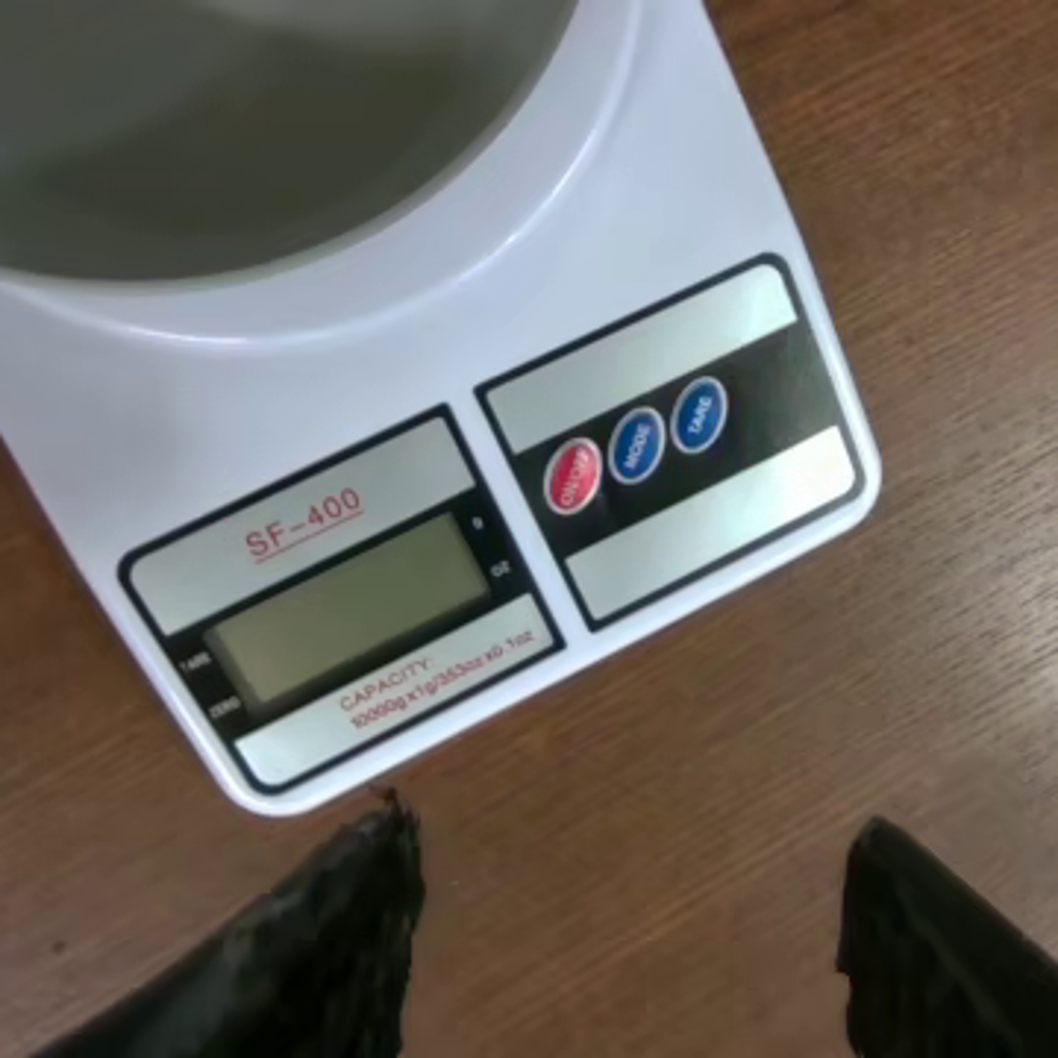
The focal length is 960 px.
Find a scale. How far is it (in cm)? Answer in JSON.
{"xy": [415, 456], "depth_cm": 18.4}
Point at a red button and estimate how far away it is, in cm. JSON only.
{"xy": [571, 480], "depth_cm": 19.3}
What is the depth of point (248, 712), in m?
0.186
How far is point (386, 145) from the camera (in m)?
0.151
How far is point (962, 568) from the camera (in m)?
0.232
